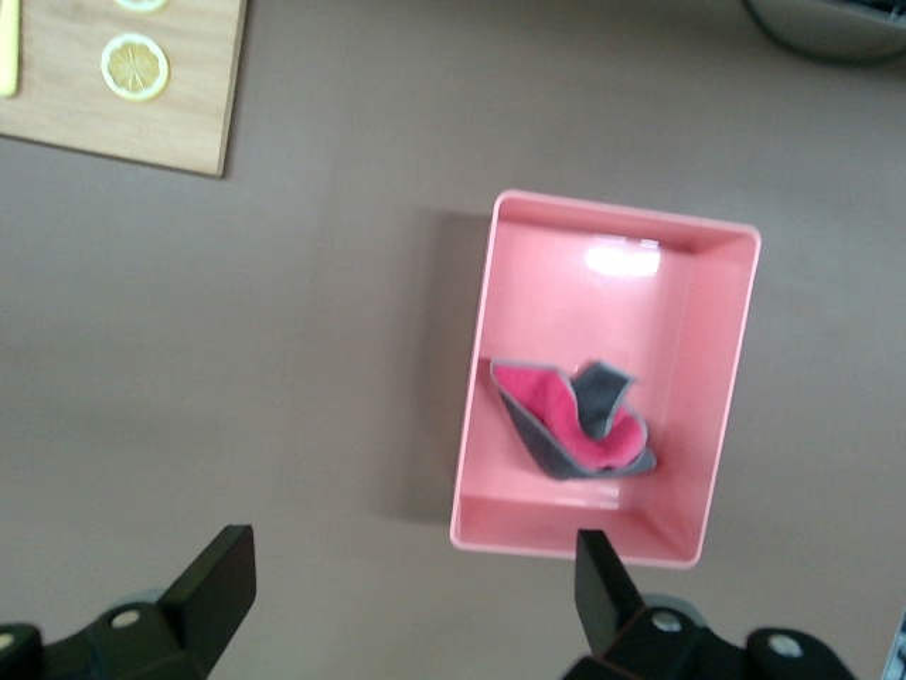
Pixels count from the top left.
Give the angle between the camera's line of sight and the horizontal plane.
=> 83°
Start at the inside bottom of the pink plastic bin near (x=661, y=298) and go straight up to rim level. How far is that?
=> 9.7cm
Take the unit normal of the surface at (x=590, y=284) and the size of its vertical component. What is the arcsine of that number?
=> 89°
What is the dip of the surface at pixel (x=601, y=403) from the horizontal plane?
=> 11°
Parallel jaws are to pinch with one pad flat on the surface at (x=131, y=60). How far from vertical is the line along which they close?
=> 1°
